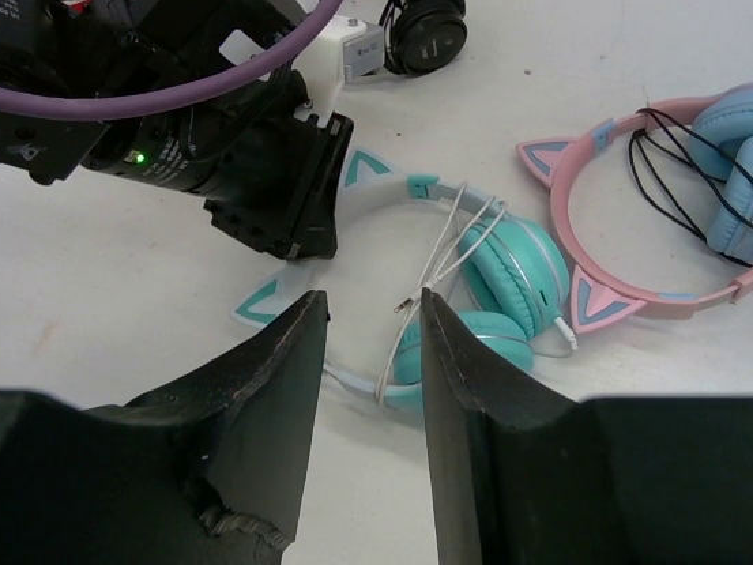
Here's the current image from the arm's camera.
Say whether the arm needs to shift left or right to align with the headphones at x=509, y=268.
right

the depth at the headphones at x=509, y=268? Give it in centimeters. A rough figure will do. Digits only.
34

